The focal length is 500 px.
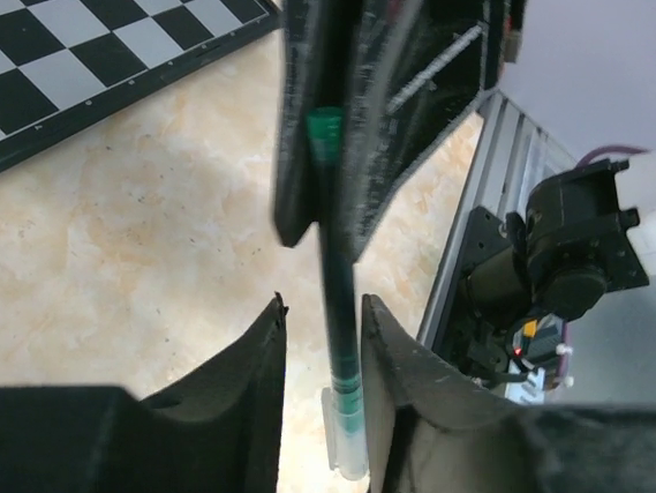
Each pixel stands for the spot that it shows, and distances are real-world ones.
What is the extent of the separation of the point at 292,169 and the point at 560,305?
28.8 cm

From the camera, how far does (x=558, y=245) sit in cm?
32.2

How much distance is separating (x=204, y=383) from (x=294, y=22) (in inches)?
3.39

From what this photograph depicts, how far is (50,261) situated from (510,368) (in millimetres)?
349

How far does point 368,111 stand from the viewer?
0.113 m

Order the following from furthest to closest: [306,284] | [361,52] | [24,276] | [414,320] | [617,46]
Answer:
1. [617,46]
2. [414,320]
3. [306,284]
4. [24,276]
5. [361,52]

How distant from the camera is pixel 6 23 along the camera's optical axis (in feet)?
0.985

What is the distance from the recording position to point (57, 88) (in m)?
0.300

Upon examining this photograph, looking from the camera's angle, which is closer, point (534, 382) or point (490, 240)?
point (534, 382)

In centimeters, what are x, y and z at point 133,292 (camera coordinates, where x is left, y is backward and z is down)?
(11.5, -29.3, 2.7)

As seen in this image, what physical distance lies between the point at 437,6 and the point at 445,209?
0.348m

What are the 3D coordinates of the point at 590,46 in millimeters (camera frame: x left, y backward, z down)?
(-295, -553, -224)

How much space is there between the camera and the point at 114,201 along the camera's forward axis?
31.0cm

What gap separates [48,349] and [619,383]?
0.502 meters

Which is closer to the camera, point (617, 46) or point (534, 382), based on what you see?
point (534, 382)

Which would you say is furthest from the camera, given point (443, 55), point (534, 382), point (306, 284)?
point (534, 382)

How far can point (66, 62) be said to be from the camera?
31.0 cm

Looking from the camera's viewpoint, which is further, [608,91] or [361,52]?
[608,91]

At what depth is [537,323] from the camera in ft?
1.536

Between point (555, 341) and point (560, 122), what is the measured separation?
306 millimetres

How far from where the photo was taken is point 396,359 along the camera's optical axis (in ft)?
0.312

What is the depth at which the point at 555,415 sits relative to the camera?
0.034 metres

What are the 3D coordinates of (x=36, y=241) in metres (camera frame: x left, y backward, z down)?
(0.164, -0.277, -0.003)
